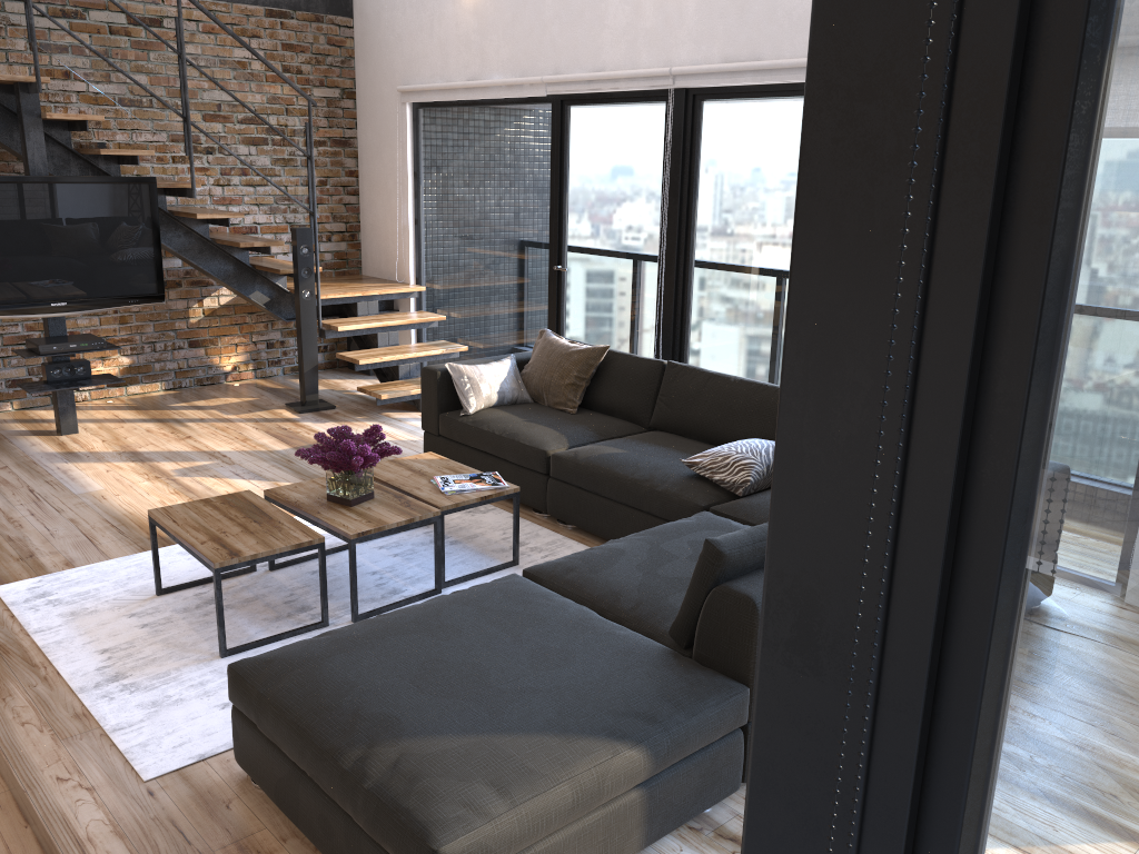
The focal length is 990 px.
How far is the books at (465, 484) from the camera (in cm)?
411.2
